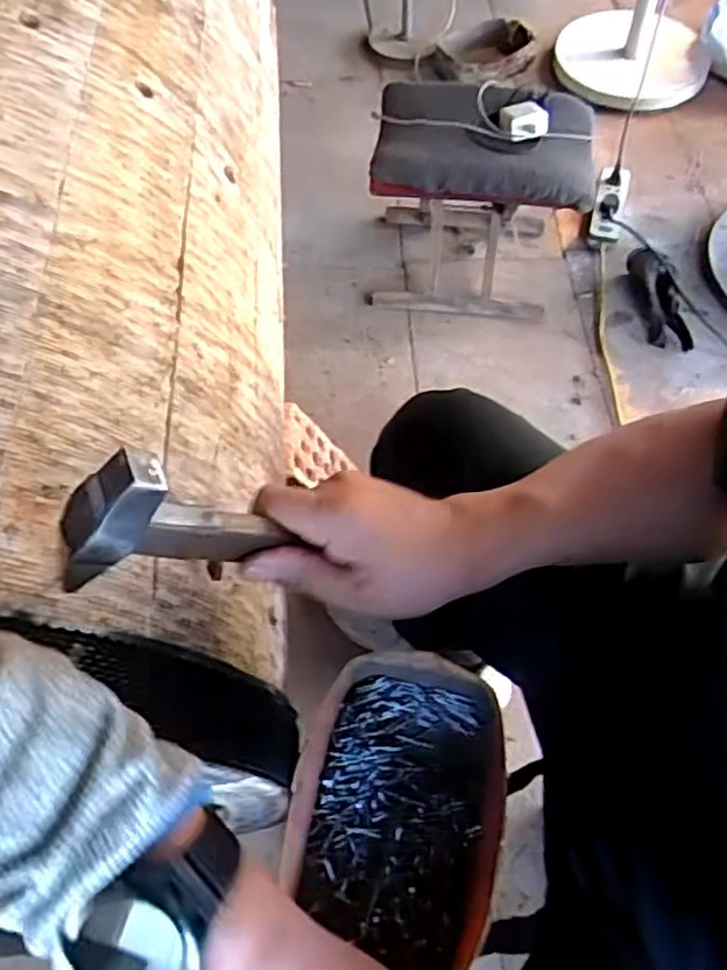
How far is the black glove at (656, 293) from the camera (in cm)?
126.7
